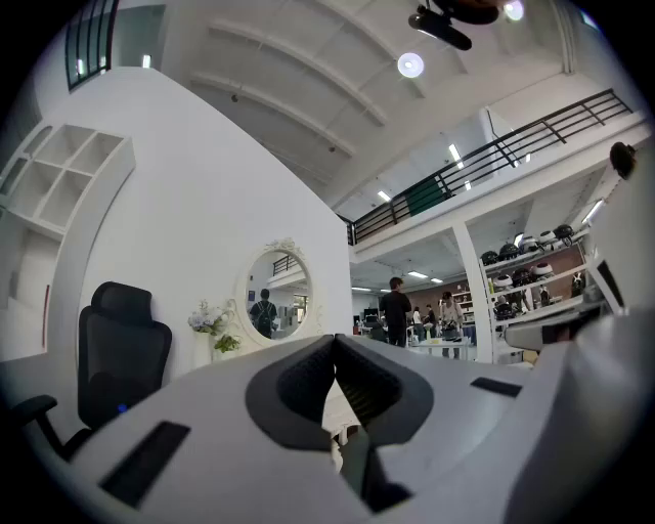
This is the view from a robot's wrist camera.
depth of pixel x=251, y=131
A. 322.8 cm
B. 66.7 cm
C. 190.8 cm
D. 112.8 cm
A. 322.8 cm
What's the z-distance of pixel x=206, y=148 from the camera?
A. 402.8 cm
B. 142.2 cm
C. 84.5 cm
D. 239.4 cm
C. 84.5 cm
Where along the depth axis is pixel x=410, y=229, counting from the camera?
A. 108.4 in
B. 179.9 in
A. 108.4 in
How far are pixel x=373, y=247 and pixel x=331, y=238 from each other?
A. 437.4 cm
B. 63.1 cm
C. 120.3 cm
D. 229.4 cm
D. 229.4 cm
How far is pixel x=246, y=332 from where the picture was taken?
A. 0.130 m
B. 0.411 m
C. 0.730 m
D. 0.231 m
C. 0.730 m
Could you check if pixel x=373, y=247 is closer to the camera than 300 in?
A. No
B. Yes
B. Yes
